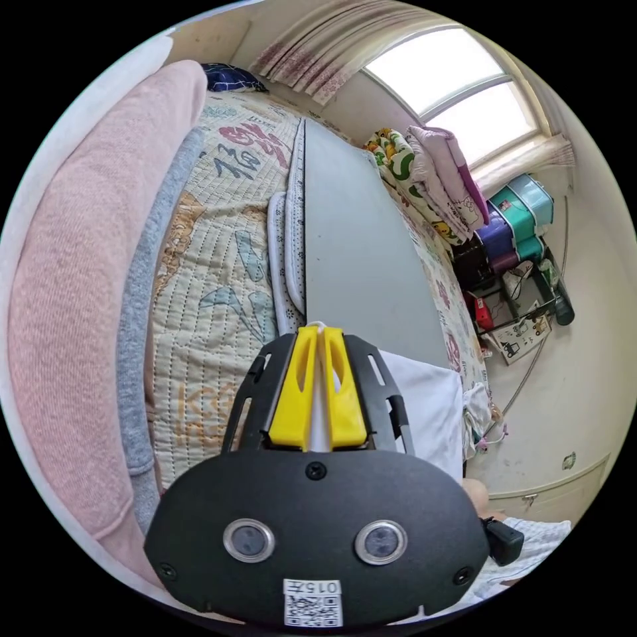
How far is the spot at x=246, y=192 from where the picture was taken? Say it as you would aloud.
Twenty-six centimetres
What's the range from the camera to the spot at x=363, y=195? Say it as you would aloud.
Fifty-one centimetres
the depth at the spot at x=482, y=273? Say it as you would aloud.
One hundred sixty-two centimetres
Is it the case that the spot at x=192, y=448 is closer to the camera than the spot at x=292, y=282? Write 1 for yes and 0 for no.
1
